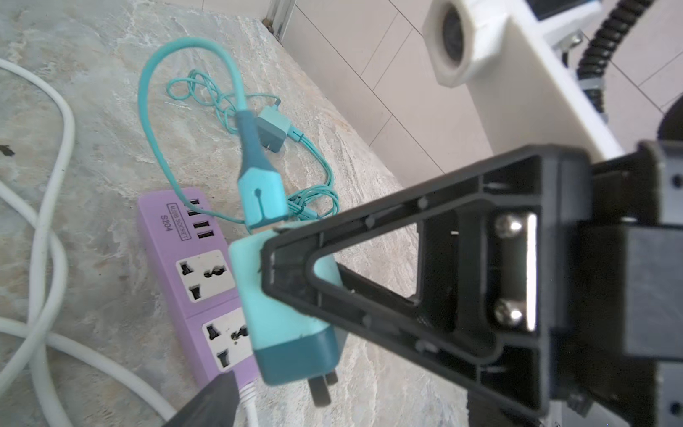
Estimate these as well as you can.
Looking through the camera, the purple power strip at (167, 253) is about 0.22 m away.
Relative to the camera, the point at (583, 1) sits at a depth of 0.10 m.
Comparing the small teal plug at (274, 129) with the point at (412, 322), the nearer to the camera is the point at (412, 322).
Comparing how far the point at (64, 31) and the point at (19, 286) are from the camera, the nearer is the point at (19, 286).
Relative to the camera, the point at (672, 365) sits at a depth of 0.06 m.
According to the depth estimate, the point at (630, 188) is 0.06 m from the camera.
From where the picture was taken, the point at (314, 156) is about 0.43 m away.
